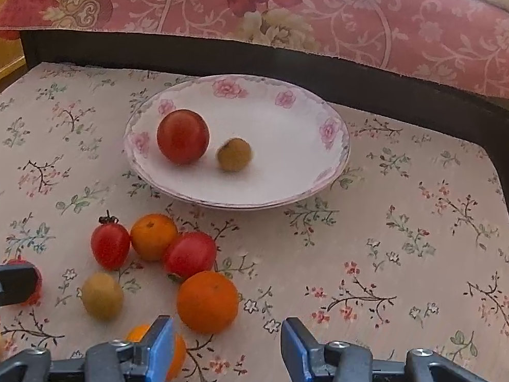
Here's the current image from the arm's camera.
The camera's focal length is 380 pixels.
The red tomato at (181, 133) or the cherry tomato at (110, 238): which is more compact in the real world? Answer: cherry tomato
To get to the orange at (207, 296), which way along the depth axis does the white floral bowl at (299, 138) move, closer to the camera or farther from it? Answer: closer
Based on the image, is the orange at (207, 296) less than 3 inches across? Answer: Yes
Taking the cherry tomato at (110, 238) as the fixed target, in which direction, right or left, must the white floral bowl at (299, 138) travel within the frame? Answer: left
